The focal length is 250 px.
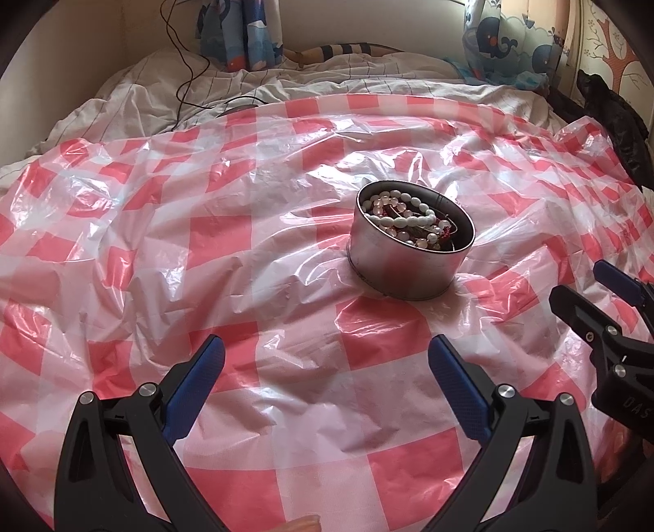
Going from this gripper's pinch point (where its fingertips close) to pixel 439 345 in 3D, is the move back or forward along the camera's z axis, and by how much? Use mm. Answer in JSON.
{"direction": "back", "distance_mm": 35}

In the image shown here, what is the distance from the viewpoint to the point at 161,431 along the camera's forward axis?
46mm

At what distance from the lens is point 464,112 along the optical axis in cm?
38.2

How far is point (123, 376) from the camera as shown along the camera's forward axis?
132 millimetres

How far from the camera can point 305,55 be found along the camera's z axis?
0.613 metres

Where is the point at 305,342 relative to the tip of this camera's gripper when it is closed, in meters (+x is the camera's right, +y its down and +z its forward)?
(-0.012, 0.013, 0.022)

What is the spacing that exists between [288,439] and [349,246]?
149 mm

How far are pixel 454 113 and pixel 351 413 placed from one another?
52.1 cm

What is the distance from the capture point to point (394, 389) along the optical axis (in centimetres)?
13.5

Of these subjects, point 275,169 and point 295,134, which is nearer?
point 275,169

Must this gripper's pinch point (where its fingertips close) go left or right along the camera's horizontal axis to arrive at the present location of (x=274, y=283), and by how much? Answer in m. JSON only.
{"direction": "left", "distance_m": 0.036}

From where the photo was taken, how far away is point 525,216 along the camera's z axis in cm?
20.6

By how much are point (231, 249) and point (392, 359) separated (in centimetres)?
13.9

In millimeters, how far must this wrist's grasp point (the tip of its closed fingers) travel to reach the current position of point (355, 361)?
31

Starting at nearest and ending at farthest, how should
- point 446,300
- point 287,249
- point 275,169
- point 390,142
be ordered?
point 446,300 < point 287,249 < point 275,169 < point 390,142

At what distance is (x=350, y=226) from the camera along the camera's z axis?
0.735 feet

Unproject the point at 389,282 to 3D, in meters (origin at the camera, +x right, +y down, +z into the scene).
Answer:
(0.046, 0.011, 0.175)

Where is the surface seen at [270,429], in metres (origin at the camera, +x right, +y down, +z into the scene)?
(-0.032, 0.096, 0.124)

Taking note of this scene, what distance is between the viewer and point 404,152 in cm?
30.8

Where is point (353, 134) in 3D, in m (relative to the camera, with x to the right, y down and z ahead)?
(0.038, -0.174, 0.297)

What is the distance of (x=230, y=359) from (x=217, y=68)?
0.765m

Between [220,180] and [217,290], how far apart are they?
141 millimetres

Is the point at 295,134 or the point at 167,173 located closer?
the point at 167,173

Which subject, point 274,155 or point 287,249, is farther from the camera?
point 274,155

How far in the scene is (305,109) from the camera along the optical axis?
1.262 feet

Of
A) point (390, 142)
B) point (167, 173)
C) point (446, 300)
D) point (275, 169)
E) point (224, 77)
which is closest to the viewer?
point (446, 300)

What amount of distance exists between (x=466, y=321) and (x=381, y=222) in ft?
0.310
